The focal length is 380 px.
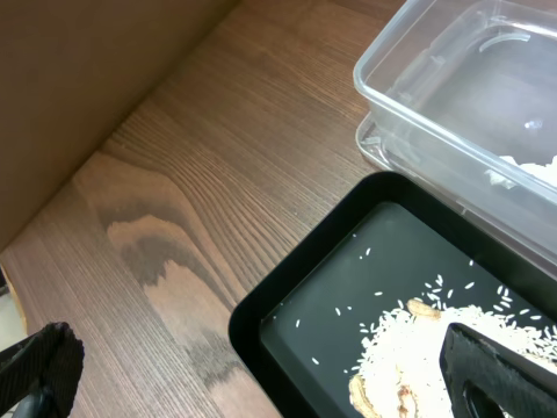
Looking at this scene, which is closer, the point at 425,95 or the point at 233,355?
the point at 233,355

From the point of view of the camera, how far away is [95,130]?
1.578 ft

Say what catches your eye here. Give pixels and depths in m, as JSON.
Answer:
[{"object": "black tray", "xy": [273, 314], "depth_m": 0.326}]

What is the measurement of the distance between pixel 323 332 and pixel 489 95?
25.0 centimetres

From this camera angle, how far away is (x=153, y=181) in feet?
1.434

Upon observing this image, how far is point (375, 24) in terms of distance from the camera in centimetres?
41.4

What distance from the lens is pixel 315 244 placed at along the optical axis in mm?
312

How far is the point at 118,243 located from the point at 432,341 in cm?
33.2

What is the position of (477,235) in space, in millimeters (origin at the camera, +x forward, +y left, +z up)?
(269, -139, -18)

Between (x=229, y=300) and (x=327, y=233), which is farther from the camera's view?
(x=229, y=300)

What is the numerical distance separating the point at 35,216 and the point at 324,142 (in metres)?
0.395

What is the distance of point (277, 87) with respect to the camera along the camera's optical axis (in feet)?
1.398

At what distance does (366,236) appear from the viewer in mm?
325

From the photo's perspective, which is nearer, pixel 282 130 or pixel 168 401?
pixel 168 401

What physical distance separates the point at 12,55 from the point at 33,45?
0.023 metres

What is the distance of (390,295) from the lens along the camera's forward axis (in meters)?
0.301

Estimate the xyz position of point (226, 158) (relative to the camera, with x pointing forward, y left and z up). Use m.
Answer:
(0.412, 0.057, 0.055)

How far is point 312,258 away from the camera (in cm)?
32.0
